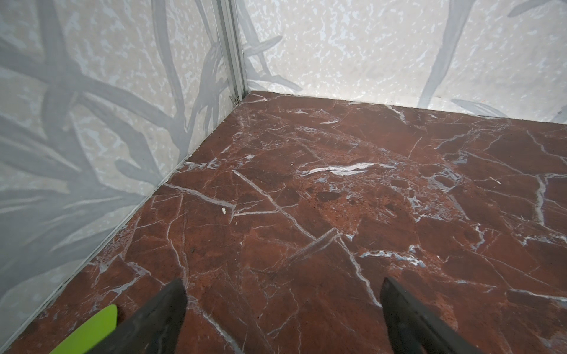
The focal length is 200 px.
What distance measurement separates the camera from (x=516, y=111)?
0.35m

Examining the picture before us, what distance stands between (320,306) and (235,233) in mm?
102

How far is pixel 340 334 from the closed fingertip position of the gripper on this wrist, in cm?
9.1

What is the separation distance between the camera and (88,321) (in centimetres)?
15.7

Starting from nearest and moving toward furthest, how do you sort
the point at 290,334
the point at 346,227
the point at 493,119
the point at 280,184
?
1. the point at 290,334
2. the point at 346,227
3. the point at 280,184
4. the point at 493,119

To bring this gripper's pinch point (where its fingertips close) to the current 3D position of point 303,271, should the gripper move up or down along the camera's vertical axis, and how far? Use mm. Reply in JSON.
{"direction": "down", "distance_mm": 29}

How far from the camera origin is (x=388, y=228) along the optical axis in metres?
0.20

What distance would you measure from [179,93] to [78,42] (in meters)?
0.14

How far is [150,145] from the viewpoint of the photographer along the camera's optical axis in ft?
1.00

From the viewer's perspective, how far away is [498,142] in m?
0.29

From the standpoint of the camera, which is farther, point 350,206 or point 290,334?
point 350,206

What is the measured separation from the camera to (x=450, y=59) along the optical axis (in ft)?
1.10

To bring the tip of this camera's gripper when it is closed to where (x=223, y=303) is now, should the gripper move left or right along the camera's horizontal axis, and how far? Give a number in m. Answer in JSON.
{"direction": "left", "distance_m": 0.048}

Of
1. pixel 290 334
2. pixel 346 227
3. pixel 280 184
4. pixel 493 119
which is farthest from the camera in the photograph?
pixel 493 119

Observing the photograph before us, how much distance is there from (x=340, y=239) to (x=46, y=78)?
0.32 meters

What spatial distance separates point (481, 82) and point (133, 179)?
58.3 centimetres

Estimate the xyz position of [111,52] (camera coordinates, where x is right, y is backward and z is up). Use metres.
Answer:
(-0.204, -0.237, 0.138)

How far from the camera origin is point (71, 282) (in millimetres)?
180

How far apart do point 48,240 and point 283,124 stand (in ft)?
1.05

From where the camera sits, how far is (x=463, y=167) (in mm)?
256

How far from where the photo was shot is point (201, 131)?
15.82 inches

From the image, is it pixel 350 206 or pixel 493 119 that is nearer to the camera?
pixel 350 206

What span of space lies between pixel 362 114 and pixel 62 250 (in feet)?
1.47

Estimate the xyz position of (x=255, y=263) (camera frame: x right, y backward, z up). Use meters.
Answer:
(-0.025, -0.185, -0.076)

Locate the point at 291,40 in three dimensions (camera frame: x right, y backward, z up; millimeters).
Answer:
(17, -393, 251)

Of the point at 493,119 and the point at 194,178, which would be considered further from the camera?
the point at 493,119

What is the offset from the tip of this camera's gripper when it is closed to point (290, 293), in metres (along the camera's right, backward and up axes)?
(0.007, -0.073, -0.041)
